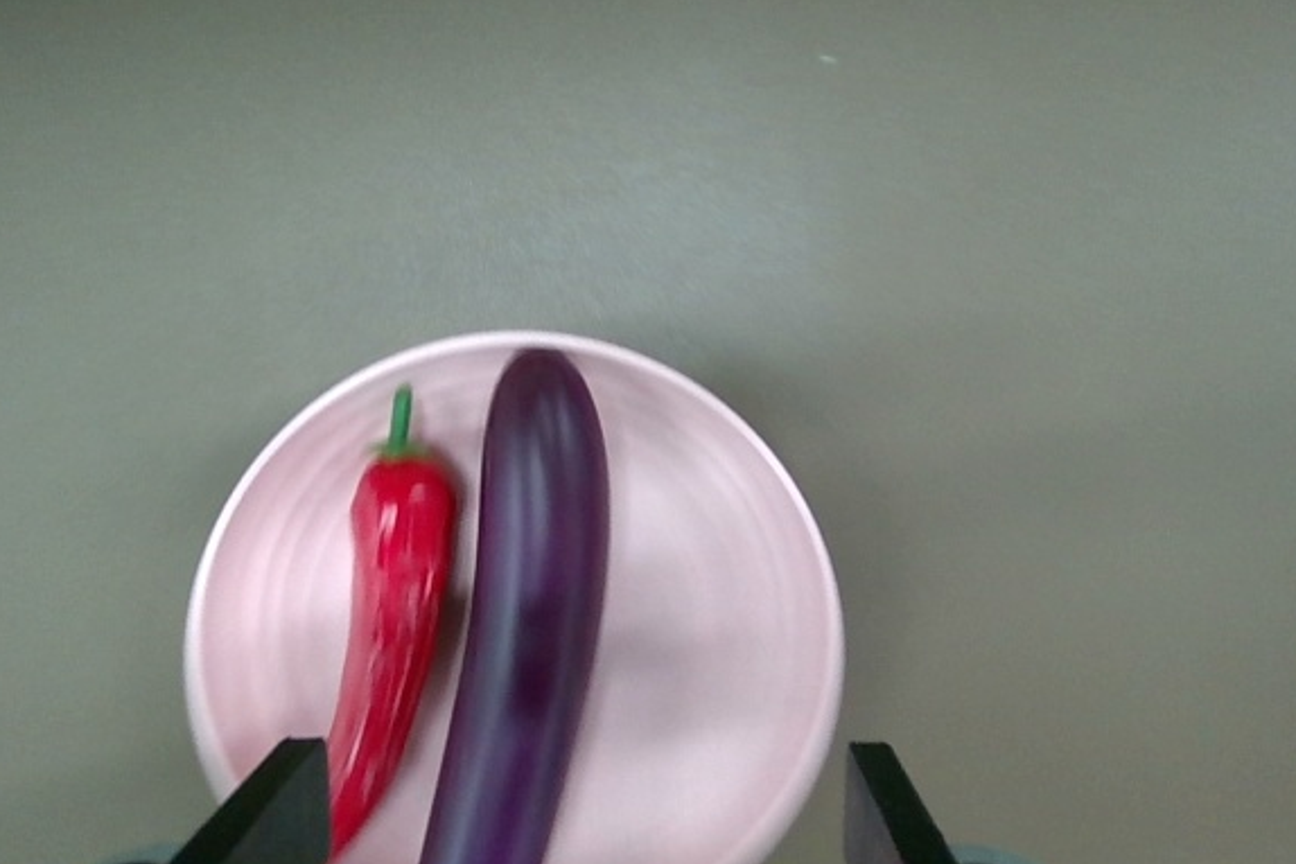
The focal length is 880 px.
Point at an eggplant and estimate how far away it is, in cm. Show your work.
Position in the image: (540, 567)
Edges: (464, 653), (588, 674)
Size in the image = √((588 − 464)² + (674 − 653)²) = 126 px
True size ≈ 3.7 cm
Distance from the camera = focal length × true size / size in the image = 880 × 3.7 / 126 = 25.8 cm
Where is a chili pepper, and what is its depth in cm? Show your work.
Position in the image: (405, 499)
Edges: (350, 620), (435, 629)
Size in the image = √((435 − 350)² + (629 − 620)²) = 85 px
True size ≈ 2.6 cm
Distance from the camera = focal length × true size / size in the image = 880 × 2.6 / 85 = 26.9 cm
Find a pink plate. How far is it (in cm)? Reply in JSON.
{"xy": [707, 734], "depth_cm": 29.2}
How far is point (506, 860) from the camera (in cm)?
24.9
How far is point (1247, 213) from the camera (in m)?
0.30
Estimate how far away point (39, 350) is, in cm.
27.0
